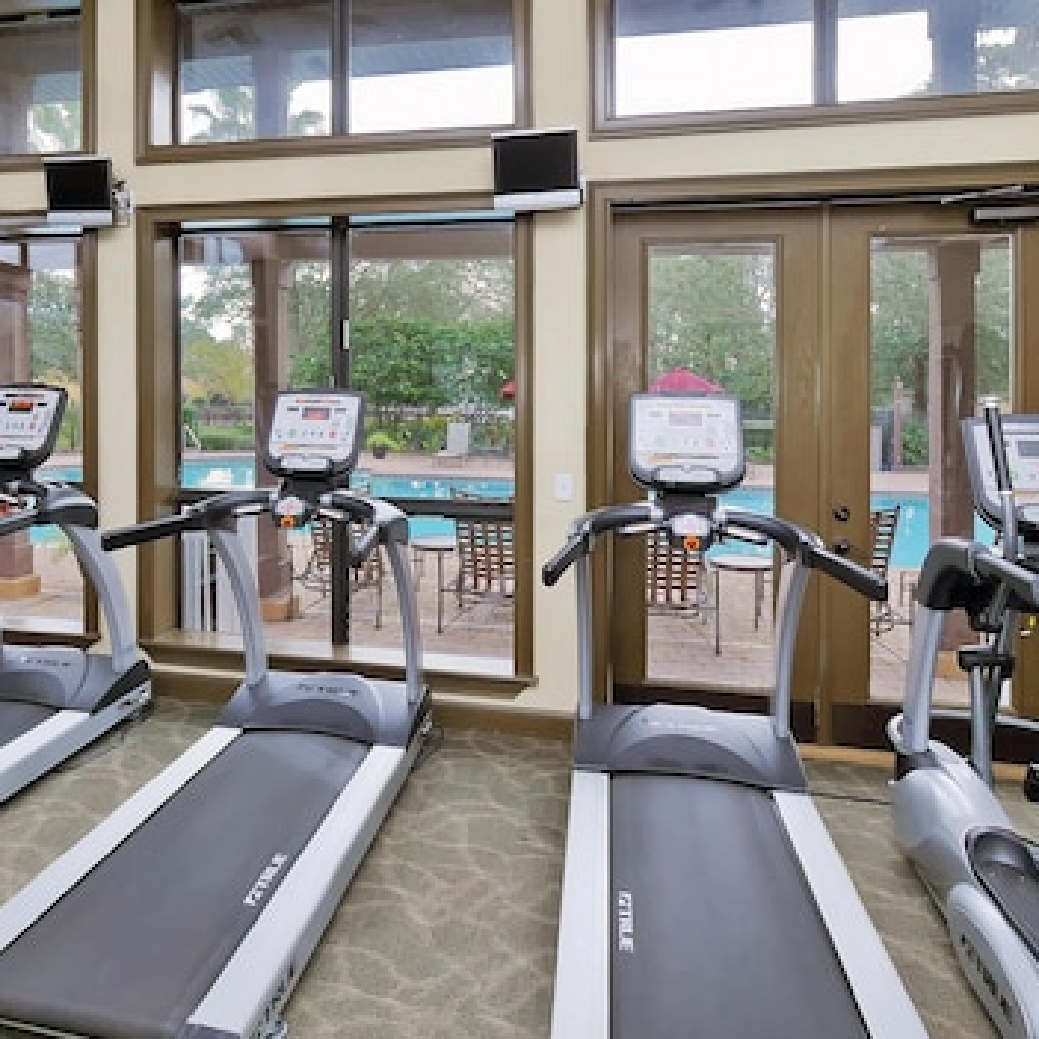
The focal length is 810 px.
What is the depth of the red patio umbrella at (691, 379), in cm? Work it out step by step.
Edge pixels: (650, 387), (724, 389)
Actual size ≈ 35.1 cm
Size in the image = √((724 - 650)² + (389 - 387)²) = 74 px
Distance from the camera = focal length × actual size / size in the image = 810 × 35.1 / 74 = 384.2 cm
